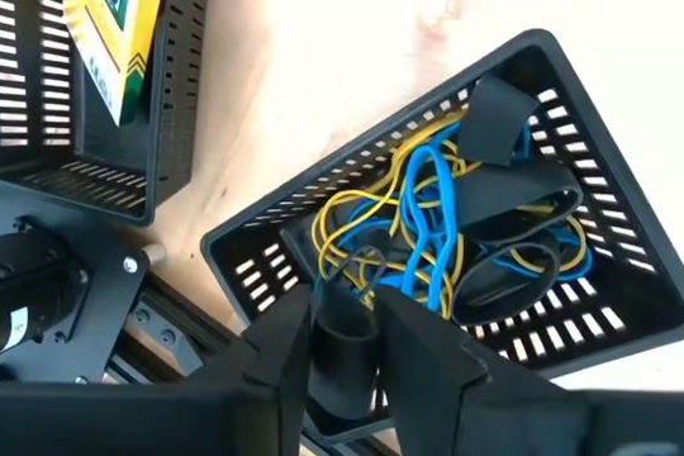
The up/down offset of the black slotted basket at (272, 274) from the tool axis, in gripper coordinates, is 1.5 inches down.
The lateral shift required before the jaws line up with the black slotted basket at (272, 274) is 1.0 inches left.
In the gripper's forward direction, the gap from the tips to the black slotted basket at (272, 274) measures 3.7 inches.
